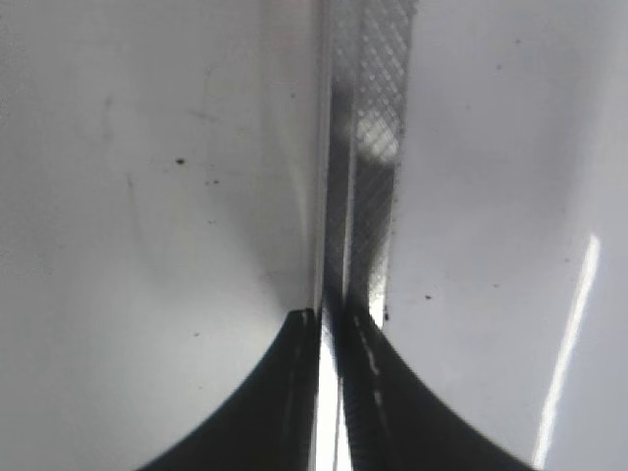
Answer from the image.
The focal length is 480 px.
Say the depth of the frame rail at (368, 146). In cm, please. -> 10.3
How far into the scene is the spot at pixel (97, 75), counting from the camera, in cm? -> 9.7
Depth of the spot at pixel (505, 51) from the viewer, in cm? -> 9.6
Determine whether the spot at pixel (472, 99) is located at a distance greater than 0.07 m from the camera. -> Yes
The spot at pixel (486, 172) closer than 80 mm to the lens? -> No
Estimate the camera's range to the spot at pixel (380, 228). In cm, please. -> 11.0
